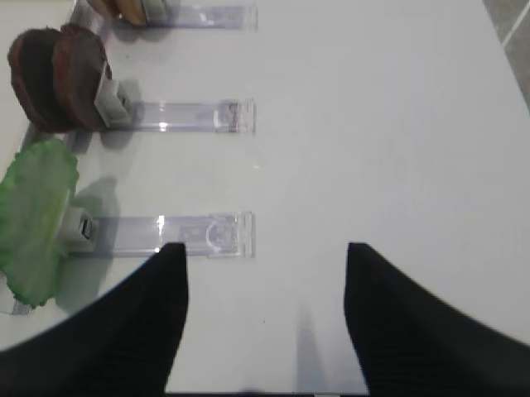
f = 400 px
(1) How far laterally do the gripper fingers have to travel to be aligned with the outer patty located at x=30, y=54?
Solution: Left by 184 mm
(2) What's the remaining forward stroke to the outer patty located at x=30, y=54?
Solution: 232 mm
